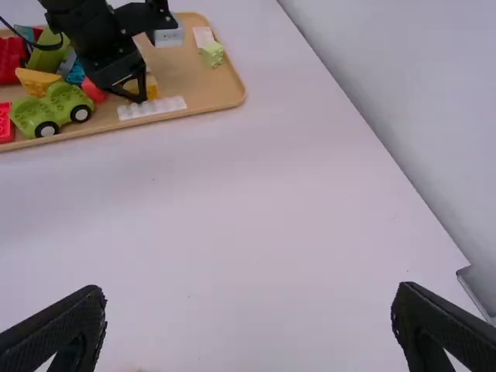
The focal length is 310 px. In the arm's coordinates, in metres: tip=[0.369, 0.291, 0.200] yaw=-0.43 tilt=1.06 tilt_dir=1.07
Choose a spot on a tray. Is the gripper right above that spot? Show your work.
Tray: pixel (209, 89)
Spot straight below the gripper: (221, 366)
Gap right in the picture ≈ -0.038 m
Gap up in the picture ≈ 0.387 m
Picture right, in the arm's axes = (cos(yaw), sin(yaw)) = (cos(-0.43), sin(-0.43)) = (0.909, -0.417)
Picture up, in the arm's axes = (-sin(yaw), cos(yaw)) = (0.417, 0.909)
Move = gap right × picture right + gap up × picture up = -0.038 × (0.909, -0.417) + 0.387 × (0.417, 0.909) = (0.127, 0.368) m
New position = tip + move = (0.369, 0.291) + (0.127, 0.368) = (0.496, 0.659) m
Distance to move = √(0.127² + 0.368²) = 0.389 m
Lined up (within 0.02 m)? 0.389 ≥ 0.02, so no
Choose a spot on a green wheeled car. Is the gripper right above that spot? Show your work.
Green wheeled car: pixel (39, 116)
Spot straight below the gripper: (221, 366)
Gap right in the picture ≈ -0.249 m
Gap up in the picture ≈ 0.275 m
Picture right, in the arm's axes = (cos(yaw), sin(yaw)) = (cos(-0.43), sin(-0.43)) = (0.909, -0.417)
Picture up, in the arm's axes = (-sin(yaw), cos(yaw)) = (0.417, 0.909)
Move = gap right × picture right + gap up × picture up = -0.249 × (0.909, -0.417) + 0.275 × (0.417, 0.909) = (-0.112, 0.354) m
New position = tip + move = (0.369, 0.291) + (-0.112, 0.354) = (0.257, 0.645) m
Distance to move = √((-0.112)² + 0.354²) = 0.371 m
Lined up (within 0.02 m)? 0.371 ≥ 0.02, so no
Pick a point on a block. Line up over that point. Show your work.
Block: pixel (90, 92)
Spot straight below the gripper: (221, 366)
Gap right in the picture ≈ -0.202 m
Gap up in the picture ≈ 0.332 m
Picture right, in the arm's axes = (cos(yaw), sin(yaw)) = (cos(-0.43), sin(-0.43)) = (0.909, -0.417)
Picture up, in the arm's axes = (-sin(yaw), cos(yaw)) = (0.417, 0.909)
Move = gap right × picture right + gap up × picture up = -0.202 × (0.909, -0.417) + 0.332 × (0.417, 0.909) = (-0.045, 0.386) m
New position = tip + move = (0.369, 0.291) + (-0.045, 0.386) = (0.324, 0.677) m
Distance to move = √((-0.045)² + 0.386²) = 0.389 m
Lined up before moving (within 0.02 m)? 0.389 ≥ 0.02, so no
